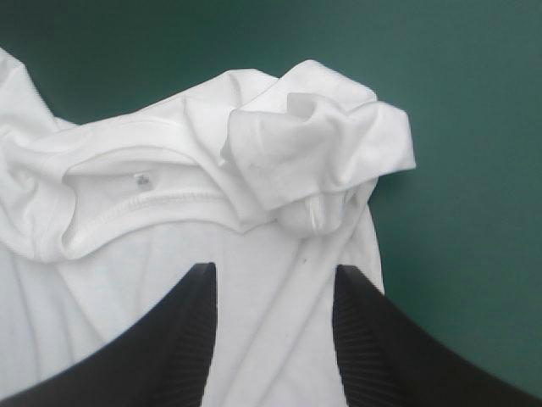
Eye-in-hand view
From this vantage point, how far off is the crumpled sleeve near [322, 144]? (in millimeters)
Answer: 247
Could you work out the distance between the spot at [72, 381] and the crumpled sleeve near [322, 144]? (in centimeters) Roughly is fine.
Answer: 20
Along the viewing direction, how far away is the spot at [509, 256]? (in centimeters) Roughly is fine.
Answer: 26
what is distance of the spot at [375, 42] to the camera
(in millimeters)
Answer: 299
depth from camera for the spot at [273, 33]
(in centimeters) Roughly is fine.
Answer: 32
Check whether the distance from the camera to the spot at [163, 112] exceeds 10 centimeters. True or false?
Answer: true
